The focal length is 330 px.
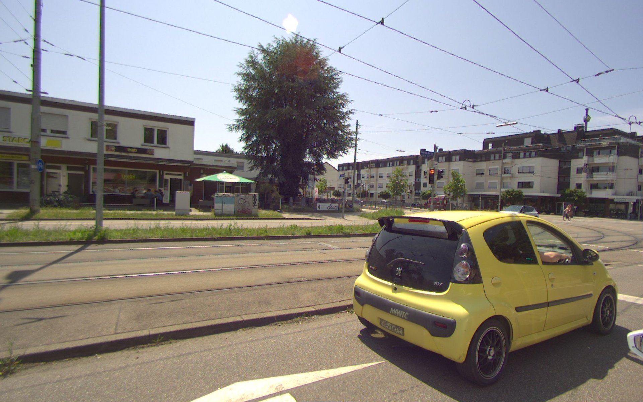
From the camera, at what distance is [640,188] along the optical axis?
5689 centimetres

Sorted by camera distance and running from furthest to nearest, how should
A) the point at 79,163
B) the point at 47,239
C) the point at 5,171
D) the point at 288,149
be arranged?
the point at 288,149, the point at 5,171, the point at 79,163, the point at 47,239

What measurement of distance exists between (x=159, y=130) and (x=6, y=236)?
22.6 meters

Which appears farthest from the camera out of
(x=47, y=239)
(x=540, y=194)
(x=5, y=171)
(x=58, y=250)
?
(x=540, y=194)

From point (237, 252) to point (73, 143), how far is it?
21.1 metres

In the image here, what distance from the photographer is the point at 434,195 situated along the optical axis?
2604 inches

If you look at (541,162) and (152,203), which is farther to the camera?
(541,162)

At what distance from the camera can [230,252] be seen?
827 cm

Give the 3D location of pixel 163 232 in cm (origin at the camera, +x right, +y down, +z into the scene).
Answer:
(-487, 84, 999)

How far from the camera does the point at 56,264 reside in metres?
6.20

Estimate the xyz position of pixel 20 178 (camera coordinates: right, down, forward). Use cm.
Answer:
(-2110, -165, 2290)

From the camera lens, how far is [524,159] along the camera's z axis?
2475 inches

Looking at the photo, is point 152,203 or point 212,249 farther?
point 152,203

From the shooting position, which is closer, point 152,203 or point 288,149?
point 152,203

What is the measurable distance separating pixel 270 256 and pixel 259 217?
14334 mm

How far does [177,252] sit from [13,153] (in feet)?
75.4

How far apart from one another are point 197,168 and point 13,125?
1212 centimetres

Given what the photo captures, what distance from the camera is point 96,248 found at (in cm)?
829

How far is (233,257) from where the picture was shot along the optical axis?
25.2ft

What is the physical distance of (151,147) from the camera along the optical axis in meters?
24.6

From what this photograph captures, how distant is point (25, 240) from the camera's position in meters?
8.07

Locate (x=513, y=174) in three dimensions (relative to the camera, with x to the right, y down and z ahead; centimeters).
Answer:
(3719, -543, 6470)

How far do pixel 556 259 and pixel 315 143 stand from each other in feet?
104
